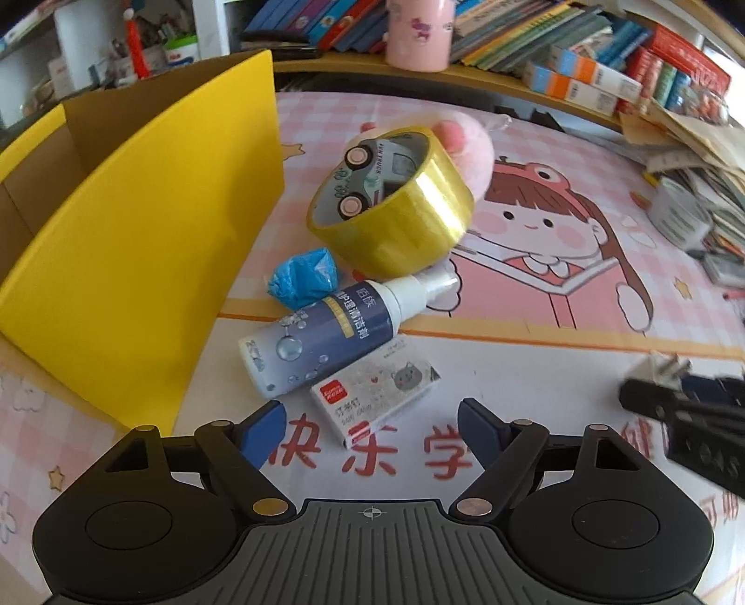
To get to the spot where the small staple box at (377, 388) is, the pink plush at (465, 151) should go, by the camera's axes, 5.6 cm left, 13.7 cm down and 4.0 cm back.
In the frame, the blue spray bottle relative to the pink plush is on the left.
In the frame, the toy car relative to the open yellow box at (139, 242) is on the right.
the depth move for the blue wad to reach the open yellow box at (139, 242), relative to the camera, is closer
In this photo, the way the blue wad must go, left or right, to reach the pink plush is right.
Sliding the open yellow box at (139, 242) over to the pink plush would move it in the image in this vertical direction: up.
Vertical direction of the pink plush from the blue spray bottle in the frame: up
